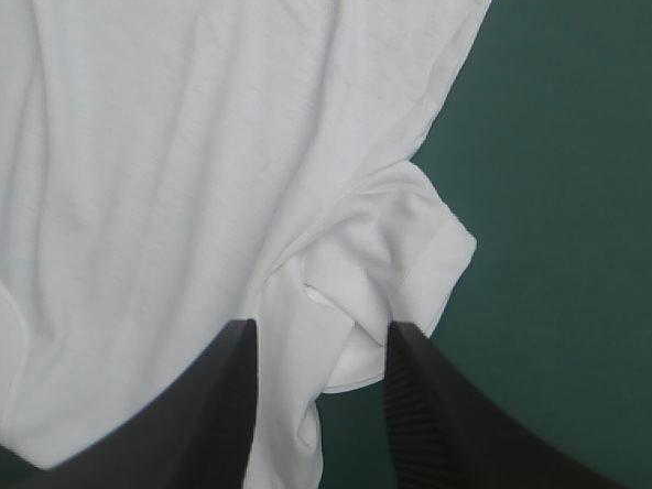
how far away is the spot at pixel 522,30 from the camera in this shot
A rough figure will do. 31 cm
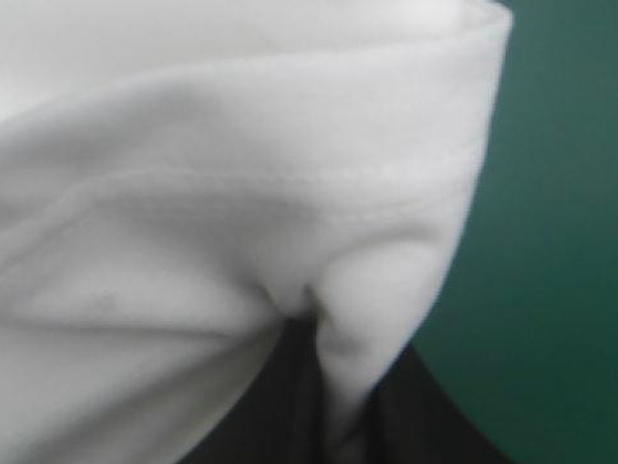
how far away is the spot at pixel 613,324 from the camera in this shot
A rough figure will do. 17 cm
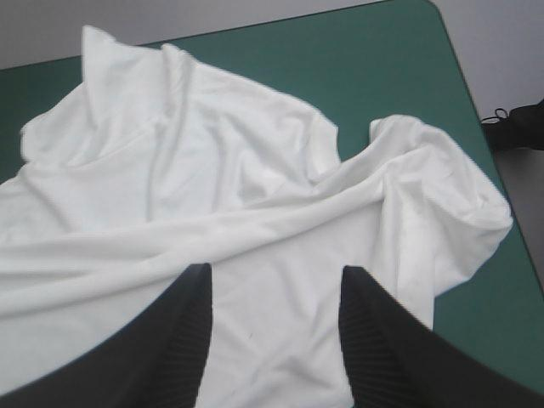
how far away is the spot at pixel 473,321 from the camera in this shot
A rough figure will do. 38 cm
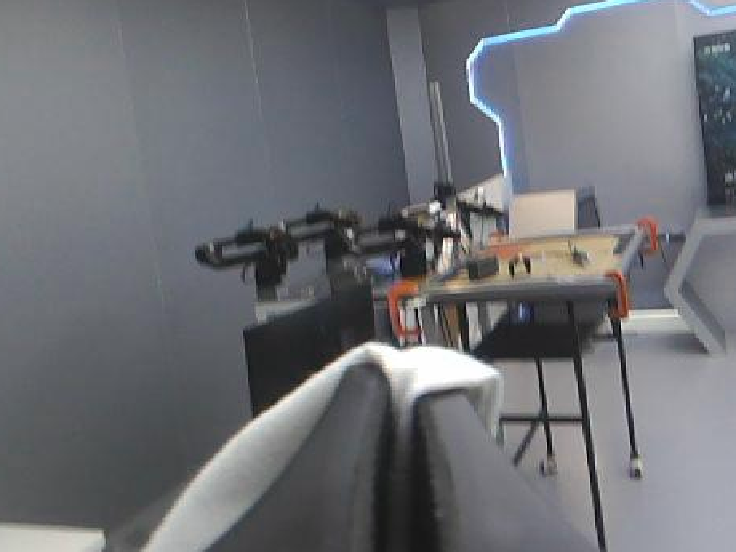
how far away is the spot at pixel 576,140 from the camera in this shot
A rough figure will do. 452 cm
